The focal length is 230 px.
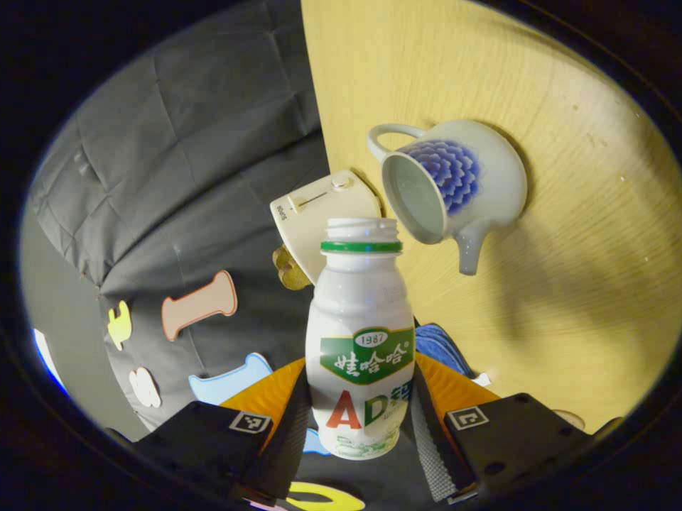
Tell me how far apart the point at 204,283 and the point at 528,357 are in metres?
0.79

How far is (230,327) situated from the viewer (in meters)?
0.55

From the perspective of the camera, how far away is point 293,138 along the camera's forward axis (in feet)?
1.77

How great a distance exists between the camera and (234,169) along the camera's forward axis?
529 mm

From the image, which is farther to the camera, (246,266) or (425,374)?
(246,266)

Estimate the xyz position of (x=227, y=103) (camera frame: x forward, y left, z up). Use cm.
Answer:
(54.4, 40.3, 59.7)

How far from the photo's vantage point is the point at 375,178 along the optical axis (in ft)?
1.09

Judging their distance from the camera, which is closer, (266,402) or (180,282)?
(266,402)

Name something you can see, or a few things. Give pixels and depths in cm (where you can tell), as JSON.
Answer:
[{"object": "white teapot", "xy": [459, 185]}, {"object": "white water bottle", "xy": [361, 341]}, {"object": "toaster", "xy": [318, 213], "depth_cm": 34.4}]

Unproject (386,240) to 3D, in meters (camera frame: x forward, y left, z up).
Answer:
(0.095, -0.019, 0.007)

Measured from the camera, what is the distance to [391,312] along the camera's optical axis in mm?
93

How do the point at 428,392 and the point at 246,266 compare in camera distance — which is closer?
the point at 428,392

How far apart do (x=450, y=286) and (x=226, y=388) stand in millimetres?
588

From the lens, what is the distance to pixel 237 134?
1.728ft

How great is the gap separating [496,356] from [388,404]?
0.26 meters

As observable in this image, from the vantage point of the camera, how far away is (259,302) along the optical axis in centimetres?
56.8

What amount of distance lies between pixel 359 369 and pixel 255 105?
813 mm

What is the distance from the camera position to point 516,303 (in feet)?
0.57
